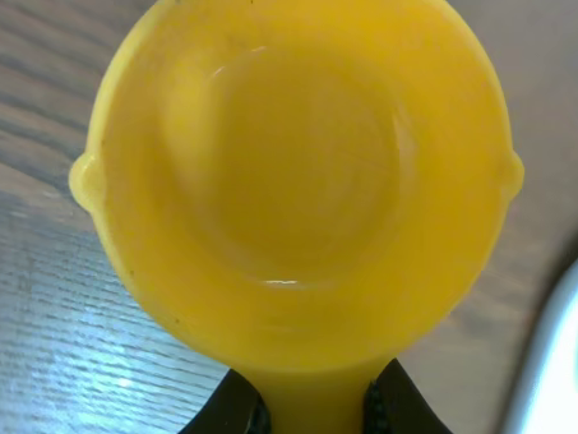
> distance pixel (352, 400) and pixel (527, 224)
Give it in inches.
about 6.6in
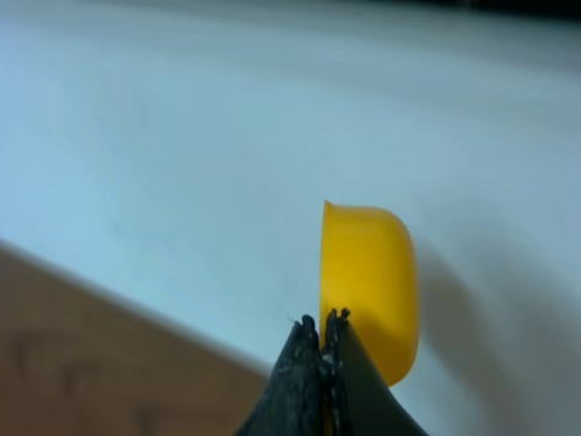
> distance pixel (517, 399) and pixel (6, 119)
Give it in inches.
about 21.8in
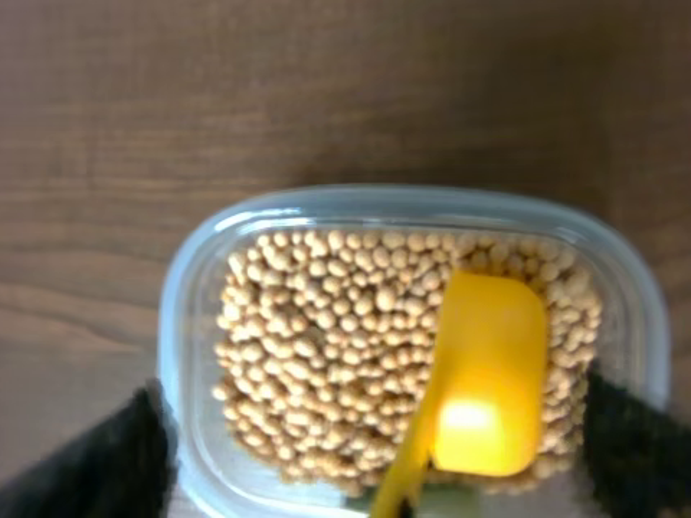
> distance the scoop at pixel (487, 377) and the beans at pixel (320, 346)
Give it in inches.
about 2.3in
